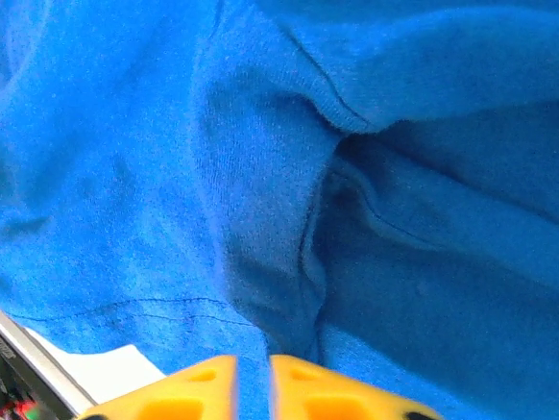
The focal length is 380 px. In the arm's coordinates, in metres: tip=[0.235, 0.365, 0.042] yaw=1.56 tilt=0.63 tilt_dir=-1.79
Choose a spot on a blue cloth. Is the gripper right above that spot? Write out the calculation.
Blue cloth: at (314, 180)
Going straight down, the gripper lands at: (275, 352)
Offset right in the image ≈ 0.009 m
Offset up in the image ≈ 0.048 m
Image right, in the arm's axes = (cos(yaw), sin(yaw)) = (cos(1.56), sin(1.56)) = (0.011, 1.000)
Image up, in the arm's axes = (-sin(yaw), cos(yaw)) = (-1.000, 0.011)
Move = offset right × image right + offset up × image up = 0.009 × (0.011, 1.000) + 0.048 × (-1.000, 0.011) = (-0.048, 0.010) m
New position = tip + move = (0.235, 0.365) + (-0.048, 0.010) = (0.187, 0.375) m
Distance to move = √((-0.048)² + 0.010²) = 0.049 m
Lined up (within 0.02 m)? 0.049 ≥ 0.02, so no
